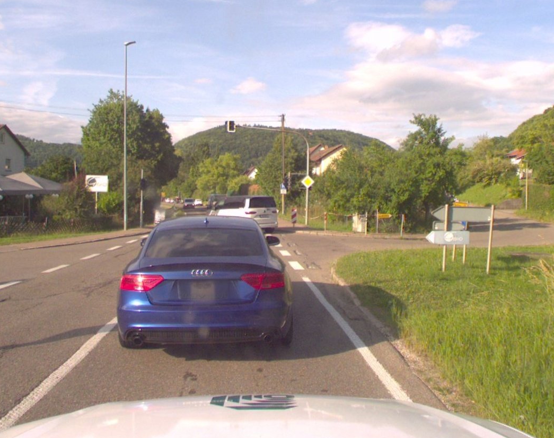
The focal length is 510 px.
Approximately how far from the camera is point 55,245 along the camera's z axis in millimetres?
20491

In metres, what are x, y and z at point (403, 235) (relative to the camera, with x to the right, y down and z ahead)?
(6.45, 0.80, 27.33)

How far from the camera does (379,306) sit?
7731 millimetres

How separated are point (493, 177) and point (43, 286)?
68.4 m

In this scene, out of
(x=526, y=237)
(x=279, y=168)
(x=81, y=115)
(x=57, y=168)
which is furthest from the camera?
(x=279, y=168)

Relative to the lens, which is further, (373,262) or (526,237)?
(526,237)

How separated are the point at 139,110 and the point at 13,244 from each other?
53.0 metres

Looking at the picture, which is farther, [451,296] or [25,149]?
[25,149]

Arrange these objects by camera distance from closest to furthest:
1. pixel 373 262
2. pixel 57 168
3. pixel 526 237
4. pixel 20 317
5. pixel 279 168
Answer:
pixel 20 317 < pixel 373 262 < pixel 526 237 < pixel 57 168 < pixel 279 168

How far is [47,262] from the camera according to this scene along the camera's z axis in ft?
48.2

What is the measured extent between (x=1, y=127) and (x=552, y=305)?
5467cm

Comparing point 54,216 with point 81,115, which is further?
point 81,115

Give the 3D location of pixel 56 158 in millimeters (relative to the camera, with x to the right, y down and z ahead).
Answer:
(-21534, -5847, 48496)

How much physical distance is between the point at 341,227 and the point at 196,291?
88.7 feet

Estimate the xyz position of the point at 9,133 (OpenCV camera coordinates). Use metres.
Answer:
(-27.91, -8.78, 51.39)

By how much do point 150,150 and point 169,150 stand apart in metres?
3.44

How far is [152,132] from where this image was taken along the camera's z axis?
229 feet

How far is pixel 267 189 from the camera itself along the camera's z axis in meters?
58.2

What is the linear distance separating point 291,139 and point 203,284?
162 ft

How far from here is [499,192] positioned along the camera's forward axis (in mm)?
61731

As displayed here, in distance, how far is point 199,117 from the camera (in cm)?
4819

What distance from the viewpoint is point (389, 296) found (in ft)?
26.9

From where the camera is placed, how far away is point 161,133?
70436 millimetres
